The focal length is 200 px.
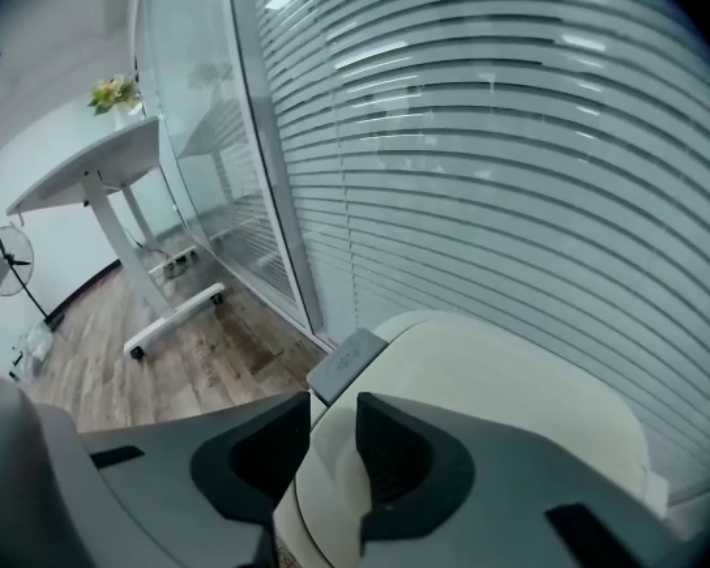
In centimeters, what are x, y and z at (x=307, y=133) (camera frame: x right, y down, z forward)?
(-6.6, -21.9, 24.3)

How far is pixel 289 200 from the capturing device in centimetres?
34.1

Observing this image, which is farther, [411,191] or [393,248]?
[393,248]

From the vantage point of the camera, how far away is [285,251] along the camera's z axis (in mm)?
403

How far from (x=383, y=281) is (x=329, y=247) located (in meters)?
0.117

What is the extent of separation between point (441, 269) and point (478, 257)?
4.8 centimetres

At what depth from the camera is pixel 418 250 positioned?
245 mm

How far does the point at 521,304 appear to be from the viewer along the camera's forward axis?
0.188 m

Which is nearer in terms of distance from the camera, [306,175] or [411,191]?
[411,191]

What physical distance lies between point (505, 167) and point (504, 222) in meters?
0.051

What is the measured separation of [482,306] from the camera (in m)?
0.224

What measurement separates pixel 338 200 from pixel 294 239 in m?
0.148

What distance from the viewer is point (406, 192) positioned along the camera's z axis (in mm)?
213

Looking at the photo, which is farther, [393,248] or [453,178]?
[393,248]

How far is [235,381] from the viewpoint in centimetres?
62.1

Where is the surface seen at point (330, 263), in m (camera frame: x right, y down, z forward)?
(-0.046, -0.040, 0.376)

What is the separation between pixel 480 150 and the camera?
142 mm
